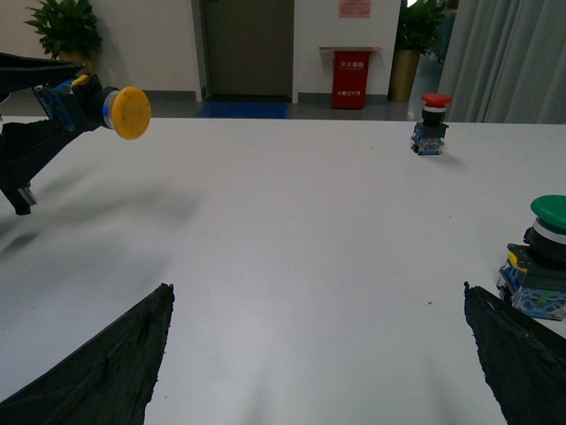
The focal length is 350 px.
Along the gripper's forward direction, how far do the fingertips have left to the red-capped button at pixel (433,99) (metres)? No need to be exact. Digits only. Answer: 0.39
